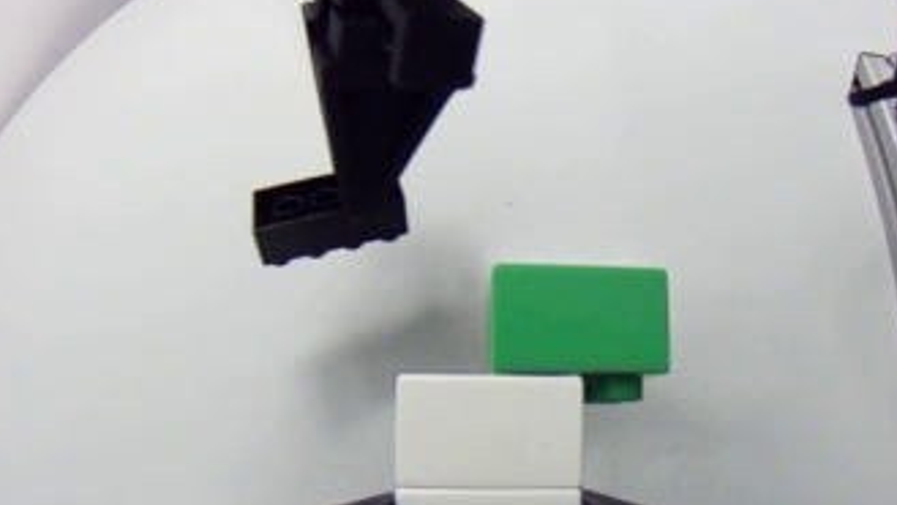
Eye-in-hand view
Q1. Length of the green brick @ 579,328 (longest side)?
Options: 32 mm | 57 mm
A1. 32 mm

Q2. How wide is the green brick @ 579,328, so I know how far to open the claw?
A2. 20 mm

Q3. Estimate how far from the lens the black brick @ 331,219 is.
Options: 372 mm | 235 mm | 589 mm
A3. 235 mm

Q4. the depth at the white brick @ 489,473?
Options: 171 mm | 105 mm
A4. 105 mm

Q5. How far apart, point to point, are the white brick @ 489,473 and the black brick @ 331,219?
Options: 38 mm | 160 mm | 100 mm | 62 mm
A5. 160 mm

